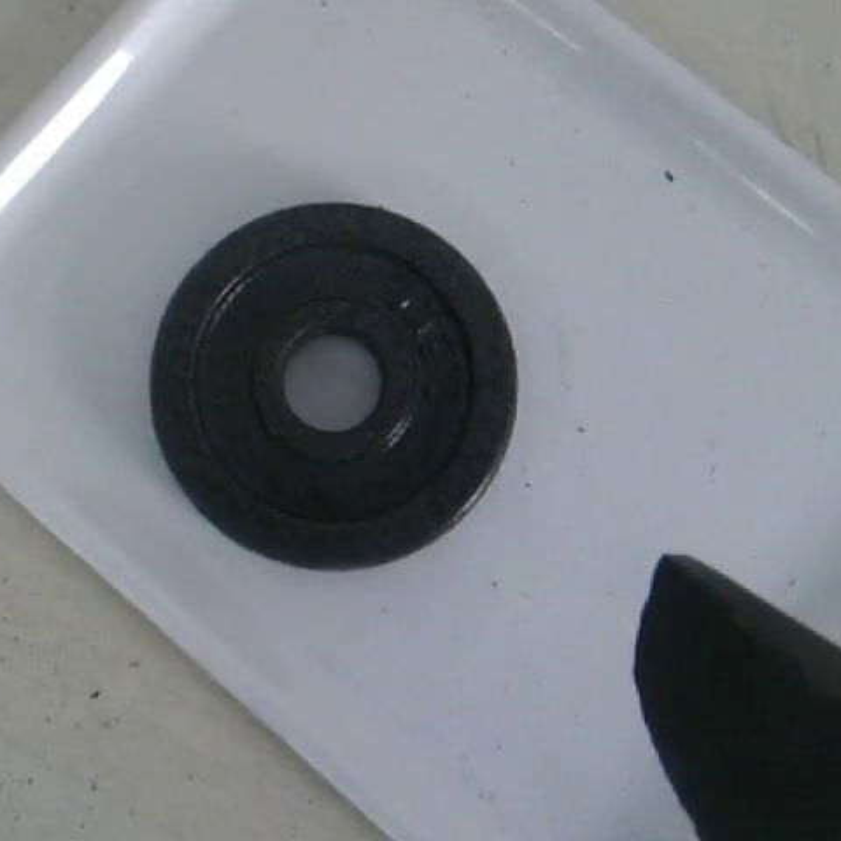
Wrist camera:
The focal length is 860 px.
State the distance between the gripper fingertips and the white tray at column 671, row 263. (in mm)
166 mm
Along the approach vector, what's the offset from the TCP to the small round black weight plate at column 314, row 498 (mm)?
91 mm
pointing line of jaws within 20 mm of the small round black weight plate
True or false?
False
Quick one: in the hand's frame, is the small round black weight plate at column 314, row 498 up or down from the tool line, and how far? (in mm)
Down: 31 mm
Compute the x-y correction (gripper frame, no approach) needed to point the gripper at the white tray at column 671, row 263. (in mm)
Right: 101 mm and up: 20 mm
